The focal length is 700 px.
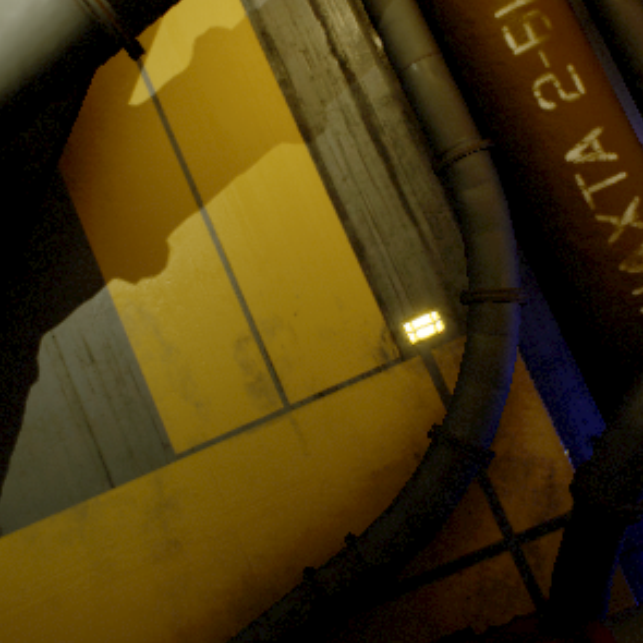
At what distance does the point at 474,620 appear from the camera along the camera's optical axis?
364cm

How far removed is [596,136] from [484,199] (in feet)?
2.03

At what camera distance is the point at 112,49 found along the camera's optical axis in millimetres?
2829

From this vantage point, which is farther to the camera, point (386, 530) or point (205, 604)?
point (205, 604)

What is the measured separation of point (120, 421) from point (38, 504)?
25.1 inches

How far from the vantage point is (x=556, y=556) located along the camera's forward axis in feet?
11.3

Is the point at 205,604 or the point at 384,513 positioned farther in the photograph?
the point at 205,604

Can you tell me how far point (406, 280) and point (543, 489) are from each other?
49.9 inches

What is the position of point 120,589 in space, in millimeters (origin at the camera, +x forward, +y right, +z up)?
(3741, -1073, -1415)

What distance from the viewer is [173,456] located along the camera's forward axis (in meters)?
3.74

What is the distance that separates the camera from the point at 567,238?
3477 mm

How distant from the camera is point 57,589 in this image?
376 cm

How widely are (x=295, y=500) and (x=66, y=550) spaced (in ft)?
4.16

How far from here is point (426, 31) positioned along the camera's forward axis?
11.4ft

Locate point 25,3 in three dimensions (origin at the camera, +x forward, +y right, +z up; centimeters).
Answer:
(258, -114, 123)

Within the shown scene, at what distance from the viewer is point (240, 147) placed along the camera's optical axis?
3759 mm

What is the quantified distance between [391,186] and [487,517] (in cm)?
178

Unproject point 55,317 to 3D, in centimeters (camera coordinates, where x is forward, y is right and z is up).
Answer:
(379, -147, 3)

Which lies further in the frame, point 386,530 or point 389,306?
point 389,306

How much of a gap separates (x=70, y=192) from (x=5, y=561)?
2.03m

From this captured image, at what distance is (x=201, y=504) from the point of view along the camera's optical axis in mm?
3727
